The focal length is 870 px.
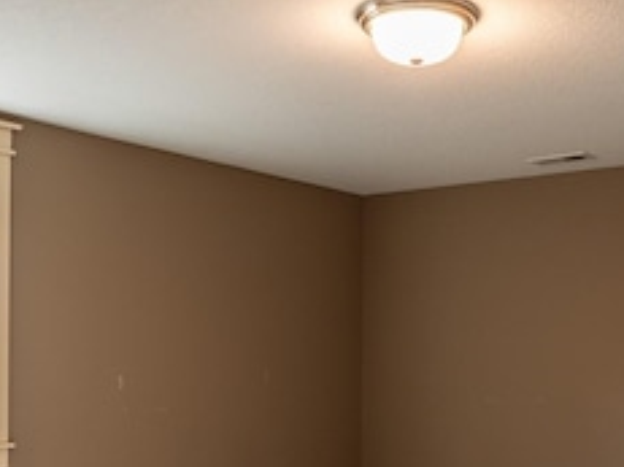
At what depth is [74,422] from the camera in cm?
375

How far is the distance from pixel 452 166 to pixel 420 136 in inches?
26.5

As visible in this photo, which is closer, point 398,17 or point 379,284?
point 398,17

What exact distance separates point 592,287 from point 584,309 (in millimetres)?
118

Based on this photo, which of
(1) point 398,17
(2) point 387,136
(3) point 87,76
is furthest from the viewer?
(2) point 387,136

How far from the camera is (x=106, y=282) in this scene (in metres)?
3.93

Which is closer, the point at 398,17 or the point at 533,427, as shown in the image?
the point at 398,17

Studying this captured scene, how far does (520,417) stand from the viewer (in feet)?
14.8

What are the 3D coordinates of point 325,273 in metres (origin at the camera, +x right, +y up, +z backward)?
(0.09, -0.24, -5.04)

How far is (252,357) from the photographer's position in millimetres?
4549

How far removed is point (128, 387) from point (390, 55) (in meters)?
2.19

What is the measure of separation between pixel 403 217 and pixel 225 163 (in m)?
1.19

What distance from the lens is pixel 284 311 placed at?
4.76 m

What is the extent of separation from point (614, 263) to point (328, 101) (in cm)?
186

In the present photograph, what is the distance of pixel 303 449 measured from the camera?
4.79 m

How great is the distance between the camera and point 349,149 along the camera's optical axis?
4.11m

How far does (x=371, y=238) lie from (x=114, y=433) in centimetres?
204

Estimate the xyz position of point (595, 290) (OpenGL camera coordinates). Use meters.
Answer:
(1.45, -0.29, -4.33)

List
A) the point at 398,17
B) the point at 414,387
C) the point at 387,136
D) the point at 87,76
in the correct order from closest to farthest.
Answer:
the point at 398,17 → the point at 87,76 → the point at 387,136 → the point at 414,387

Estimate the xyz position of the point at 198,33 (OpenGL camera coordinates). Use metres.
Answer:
(-0.31, 0.55, -2.63)

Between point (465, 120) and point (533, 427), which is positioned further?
point (533, 427)

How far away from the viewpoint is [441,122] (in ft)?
11.7

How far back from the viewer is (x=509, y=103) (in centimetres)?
328
